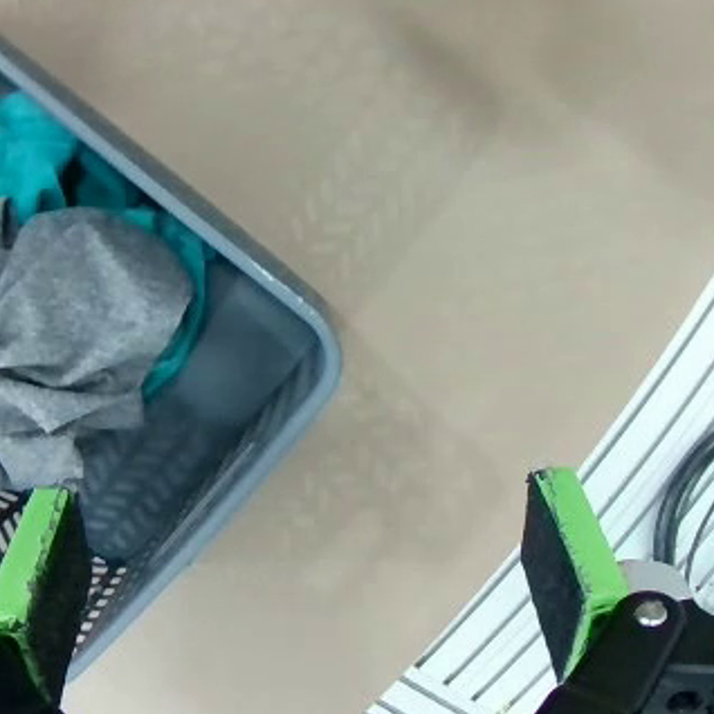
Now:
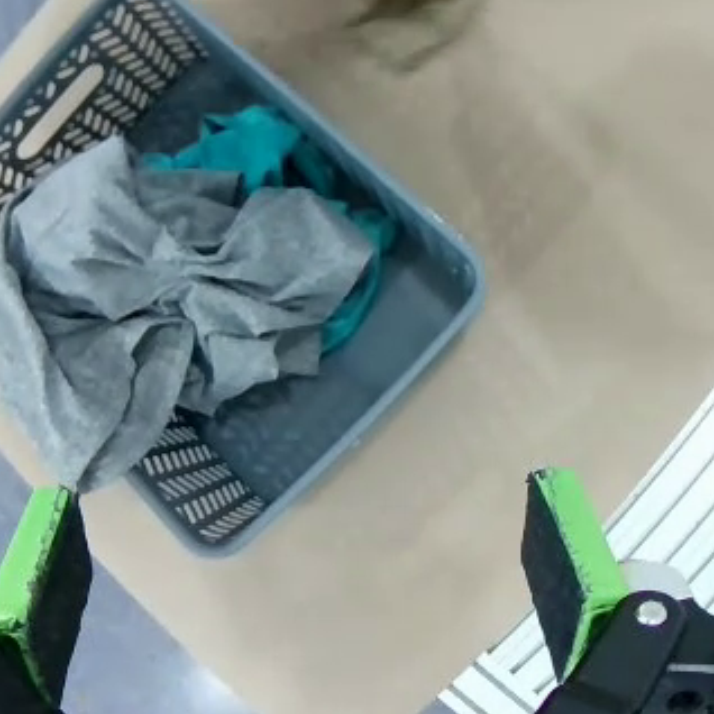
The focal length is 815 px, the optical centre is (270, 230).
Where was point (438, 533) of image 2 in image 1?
[313, 580]
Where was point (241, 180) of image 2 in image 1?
[8, 208]
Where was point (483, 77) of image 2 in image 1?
[324, 17]
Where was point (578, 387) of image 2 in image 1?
[466, 407]
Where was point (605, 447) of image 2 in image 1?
[502, 474]
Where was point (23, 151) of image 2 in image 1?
out of view
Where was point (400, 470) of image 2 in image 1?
[259, 515]
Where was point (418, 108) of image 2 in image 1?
[241, 64]
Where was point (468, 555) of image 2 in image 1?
[349, 602]
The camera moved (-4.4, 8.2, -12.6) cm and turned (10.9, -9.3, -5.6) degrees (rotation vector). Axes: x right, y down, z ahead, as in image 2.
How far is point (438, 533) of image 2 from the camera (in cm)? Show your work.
In image 1: (313, 580)
Lens distortion: too large to triangulate
Depth by eye: about 50.8 cm
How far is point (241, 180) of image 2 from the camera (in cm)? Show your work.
In image 1: (8, 208)
Lens distortion: too large to triangulate
Depth by eye: about 50.3 cm
